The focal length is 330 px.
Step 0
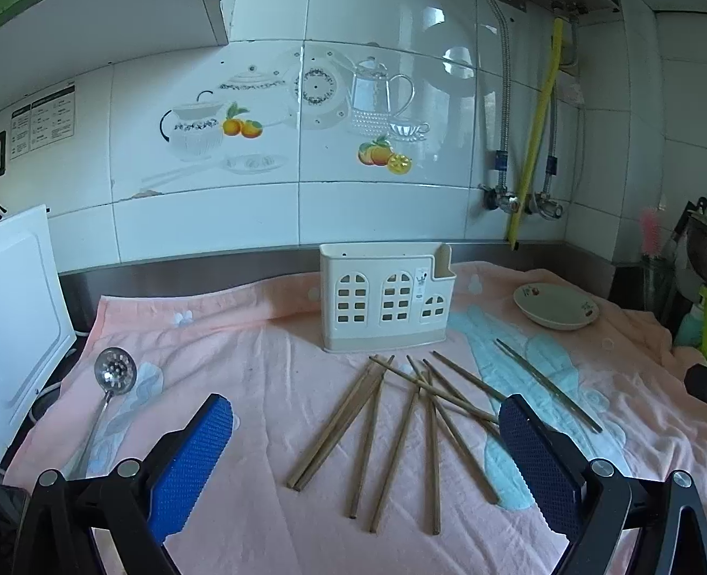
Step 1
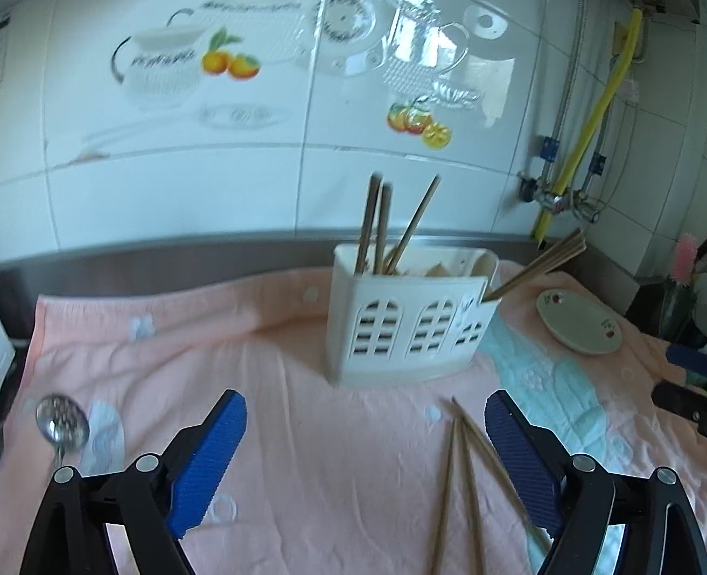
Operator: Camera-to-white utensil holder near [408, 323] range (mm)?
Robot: 323mm
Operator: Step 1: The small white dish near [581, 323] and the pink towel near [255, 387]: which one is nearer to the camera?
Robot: the pink towel
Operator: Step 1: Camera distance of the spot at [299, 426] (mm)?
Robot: 302mm
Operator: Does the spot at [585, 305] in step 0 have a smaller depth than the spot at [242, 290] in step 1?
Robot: nope
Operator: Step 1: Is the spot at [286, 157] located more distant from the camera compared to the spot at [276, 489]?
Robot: yep
